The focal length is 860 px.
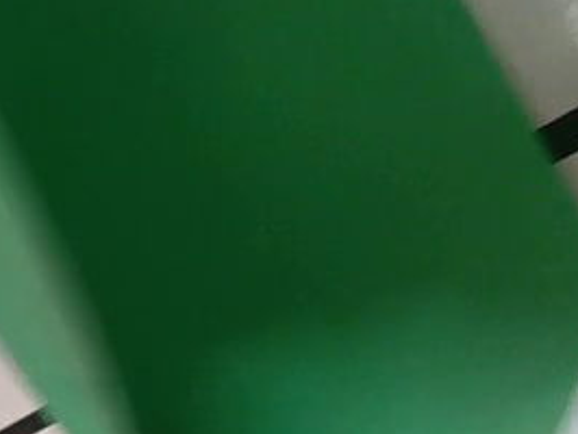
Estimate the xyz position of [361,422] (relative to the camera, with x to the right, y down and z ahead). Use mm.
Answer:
(10, 27, 115)

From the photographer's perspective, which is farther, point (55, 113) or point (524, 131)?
point (55, 113)

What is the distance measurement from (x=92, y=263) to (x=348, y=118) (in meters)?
0.05

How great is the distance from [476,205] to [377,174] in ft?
0.04

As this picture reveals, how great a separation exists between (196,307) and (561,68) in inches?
2.15

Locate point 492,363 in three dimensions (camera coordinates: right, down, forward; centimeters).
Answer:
(2.4, 1.8, 10.6)

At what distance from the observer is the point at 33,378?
0.15 meters

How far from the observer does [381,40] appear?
97 millimetres

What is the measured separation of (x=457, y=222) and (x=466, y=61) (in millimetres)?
18

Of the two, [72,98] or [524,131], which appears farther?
[72,98]

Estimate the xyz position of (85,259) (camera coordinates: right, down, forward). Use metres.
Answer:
(-0.030, 0.006, 0.125)

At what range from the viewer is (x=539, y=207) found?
0.10 m

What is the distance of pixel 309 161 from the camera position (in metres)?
0.10

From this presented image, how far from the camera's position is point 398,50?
3.82 inches

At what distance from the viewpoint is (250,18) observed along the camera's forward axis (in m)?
0.10

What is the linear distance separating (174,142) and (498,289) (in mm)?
43

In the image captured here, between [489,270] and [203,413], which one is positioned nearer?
[489,270]

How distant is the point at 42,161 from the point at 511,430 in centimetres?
7.3

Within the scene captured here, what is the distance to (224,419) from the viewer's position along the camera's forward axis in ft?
0.41

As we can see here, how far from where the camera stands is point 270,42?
10.2cm

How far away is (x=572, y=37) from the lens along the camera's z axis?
0.09 m
